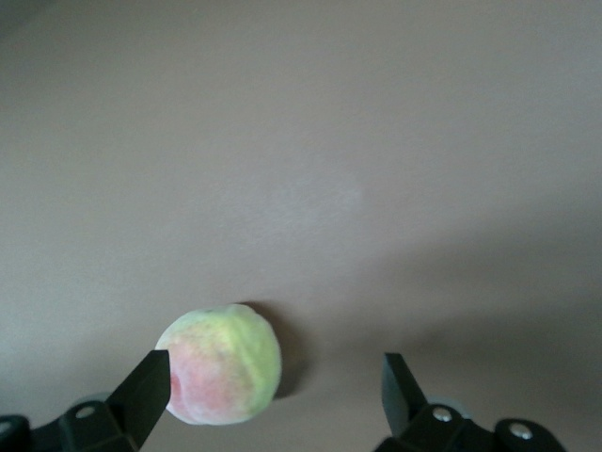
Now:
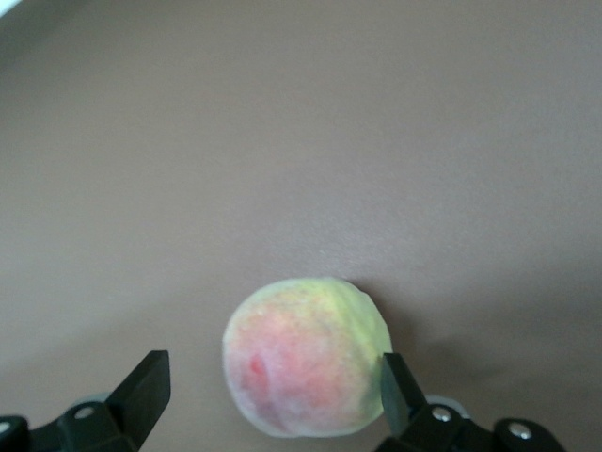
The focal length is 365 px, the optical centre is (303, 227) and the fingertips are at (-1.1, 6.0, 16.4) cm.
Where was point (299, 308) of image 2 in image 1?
[203, 340]
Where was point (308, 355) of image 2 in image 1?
[207, 375]
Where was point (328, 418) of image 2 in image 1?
[222, 416]
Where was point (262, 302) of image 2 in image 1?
[178, 333]
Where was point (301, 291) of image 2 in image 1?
[206, 325]
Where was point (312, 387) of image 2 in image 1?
[209, 396]
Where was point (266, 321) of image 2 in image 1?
[180, 349]
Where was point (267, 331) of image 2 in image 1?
[180, 357]
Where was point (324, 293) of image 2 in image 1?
[222, 328]
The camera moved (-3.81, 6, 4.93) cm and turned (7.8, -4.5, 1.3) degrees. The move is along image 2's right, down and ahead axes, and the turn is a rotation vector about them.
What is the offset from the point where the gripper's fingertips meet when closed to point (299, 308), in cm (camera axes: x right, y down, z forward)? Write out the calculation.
Match in image 1: (203, 340)
Lens distortion: small
Without the rotation = (203, 340) rotated by (-7.8, 4.5, -1.3) degrees = (232, 397)
Parallax in y = 397 - 308 = 89 px
Pixels from centre = 397 - 227 = 170 px
Depth = (focal length * move down - pixels from centre * move ahead) / parallax = (365 * 6 - 170 * 4.93) / 89 = (2190 - 838.1) / 89 = 1351.9 / 89 = 15.2 cm
Right of the camera = (x - centre x) * depth / focal length = (299 - 303) * 15.2 / 365 = -0.2 cm
Down from the camera = (y - centre y) * depth / focal length = (308 - 227) * 15.2 / 365 = 3.4 cm
Offset = (right, down, depth) - fingertips = (-0.2, 3.4, 15.2) - (-1.1, 6.0, 16.4) = (0.9, -2.6, -1.2) cm
Between the fingers? no
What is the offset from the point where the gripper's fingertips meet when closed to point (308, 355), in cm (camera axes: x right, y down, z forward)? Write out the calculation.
Match in image 1: (207, 375)
Lens distortion: small
Without the rotation = (207, 375) rotated by (-7.8, 4.5, -1.3) degrees = (236, 435)
Parallax in y = 435 - 355 = 80 px
Pixels from centre = 435 - 227 = 208 px
Depth = (focal length * move down - pixels from centre * move ahead) / parallax = (365 * 6 - 208 * 4.93) / 80 = (2190 - 1025.44) / 80 = 1164.56 / 80 = 14.6 cm
Right of the camera = (x - centre x) * depth / focal length = (308 - 303) * 14.6 / 365 = 0.2 cm
Down from the camera = (y - centre y) * depth / focal length = (355 - 227) * 14.6 / 365 = 5.1 cm
Offset = (right, down, depth) - fingertips = (0.2, 5.1, 14.6) - (-1.1, 6.0, 16.4) = (1.3, -0.9, -1.8) cm
Between the fingers? maybe
